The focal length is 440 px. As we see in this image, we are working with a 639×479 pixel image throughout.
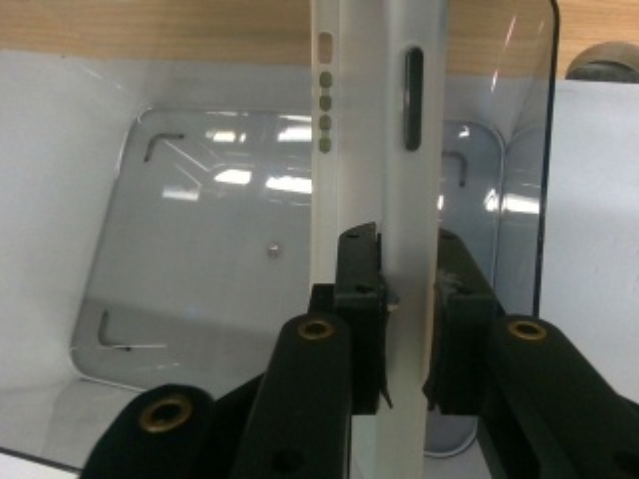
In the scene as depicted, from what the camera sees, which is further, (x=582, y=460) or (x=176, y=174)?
(x=176, y=174)

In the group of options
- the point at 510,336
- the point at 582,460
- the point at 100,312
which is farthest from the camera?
the point at 100,312

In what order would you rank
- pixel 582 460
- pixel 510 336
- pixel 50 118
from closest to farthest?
pixel 582 460 < pixel 510 336 < pixel 50 118

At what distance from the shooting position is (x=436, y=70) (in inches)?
2.70

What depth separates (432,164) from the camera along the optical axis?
7.3 centimetres

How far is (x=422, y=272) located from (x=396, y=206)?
0.53 inches

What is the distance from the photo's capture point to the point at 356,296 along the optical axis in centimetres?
7.7

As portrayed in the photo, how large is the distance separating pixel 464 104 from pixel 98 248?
0.223m

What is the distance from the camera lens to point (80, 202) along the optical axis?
0.254 m

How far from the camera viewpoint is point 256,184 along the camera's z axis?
9.70 inches

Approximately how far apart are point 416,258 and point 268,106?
7.90 inches

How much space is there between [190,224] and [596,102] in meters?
0.224

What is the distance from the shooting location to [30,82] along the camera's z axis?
216mm

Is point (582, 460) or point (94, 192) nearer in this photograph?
point (582, 460)

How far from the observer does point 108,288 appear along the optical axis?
0.847ft

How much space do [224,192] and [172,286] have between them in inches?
2.34

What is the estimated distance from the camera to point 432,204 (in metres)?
0.075

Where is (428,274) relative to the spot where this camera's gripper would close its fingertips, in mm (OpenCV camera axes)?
(2, 0, -33)

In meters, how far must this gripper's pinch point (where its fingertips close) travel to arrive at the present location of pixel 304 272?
0.119

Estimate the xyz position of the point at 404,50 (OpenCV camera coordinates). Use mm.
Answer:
(14, -30, 68)

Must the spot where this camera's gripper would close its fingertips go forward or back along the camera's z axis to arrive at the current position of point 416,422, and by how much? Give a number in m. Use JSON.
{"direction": "back", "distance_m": 0.027}

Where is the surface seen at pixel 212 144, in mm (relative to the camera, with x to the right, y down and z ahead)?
(-62, -56, 260)

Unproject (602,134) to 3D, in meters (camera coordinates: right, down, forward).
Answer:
(0.139, -0.052, 0.202)

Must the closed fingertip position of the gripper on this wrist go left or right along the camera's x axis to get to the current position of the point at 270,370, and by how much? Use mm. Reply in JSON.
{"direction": "left", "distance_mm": 24}

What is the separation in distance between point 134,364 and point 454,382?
212 mm

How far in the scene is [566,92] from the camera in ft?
0.692

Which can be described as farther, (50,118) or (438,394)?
(50,118)
